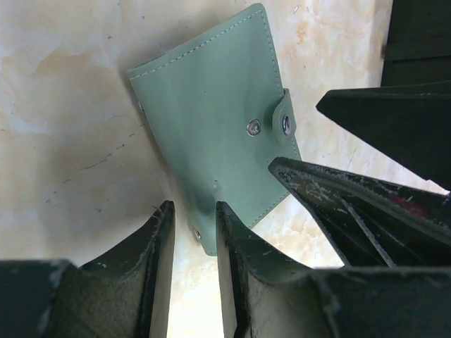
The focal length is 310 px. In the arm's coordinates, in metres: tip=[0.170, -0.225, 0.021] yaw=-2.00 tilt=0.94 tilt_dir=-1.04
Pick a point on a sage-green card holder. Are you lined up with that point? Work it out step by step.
Sage-green card holder: at (215, 101)
Going straight down, the gripper lands at: (194, 208)
Gap right in the image ≈ 0.003 m
Gap up in the image ≈ 0.051 m
Image right, in the arm's axes = (cos(yaw), sin(yaw)) = (cos(-2.00), sin(-2.00)) = (-0.416, -0.909)
Image up, in the arm's axes = (-sin(yaw), cos(yaw)) = (0.909, -0.416)
Move = gap right × image right + gap up × image up = 0.003 × (-0.416, -0.909) + 0.051 × (0.909, -0.416) = (0.045, -0.024) m
Target = tip + move = (0.170, -0.225) + (0.045, -0.024) = (0.215, -0.249) m
Distance to move = √(0.045² + (-0.024)²) = 0.051 m
Lined up (within 0.02 m)? 0.051 ≥ 0.02, so no
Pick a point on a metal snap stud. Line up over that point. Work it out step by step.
Metal snap stud: at (254, 128)
Going straight down, the gripper lands at: (194, 208)
Gap right in the image ≈ 0.031 m
Gap up in the image ≈ 0.038 m
Image right, in the arm's axes = (cos(yaw), sin(yaw)) = (cos(-2.00), sin(-2.00)) = (-0.416, -0.909)
Image up, in the arm's axes = (-sin(yaw), cos(yaw)) = (0.909, -0.416)
Move = gap right × image right + gap up × image up = 0.031 × (-0.416, -0.909) + 0.038 × (0.909, -0.416) = (0.022, -0.044) m
Target = tip + move = (0.170, -0.225) + (0.022, -0.044) = (0.192, -0.269) m
Distance to move = √(0.022² + (-0.044)²) = 0.049 m
Lined up before the move (within 0.02 m)? 0.049 ≥ 0.02, so no
